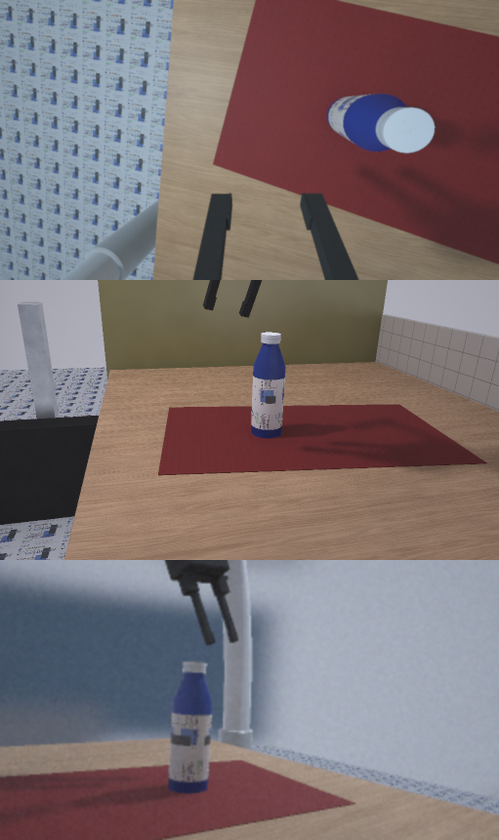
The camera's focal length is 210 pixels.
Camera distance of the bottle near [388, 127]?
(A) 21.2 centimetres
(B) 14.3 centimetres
(B) 14.3 centimetres
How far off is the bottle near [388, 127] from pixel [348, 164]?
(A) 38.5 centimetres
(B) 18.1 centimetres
(B) 18.1 centimetres
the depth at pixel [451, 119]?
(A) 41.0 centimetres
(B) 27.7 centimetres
(B) 27.7 centimetres
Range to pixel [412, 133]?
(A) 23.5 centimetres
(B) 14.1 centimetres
(B) 14.1 centimetres
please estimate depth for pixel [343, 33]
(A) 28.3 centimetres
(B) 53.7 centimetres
(A) 28.3 centimetres
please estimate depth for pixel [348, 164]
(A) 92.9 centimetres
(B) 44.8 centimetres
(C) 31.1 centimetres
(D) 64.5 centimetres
(C) 31.1 centimetres
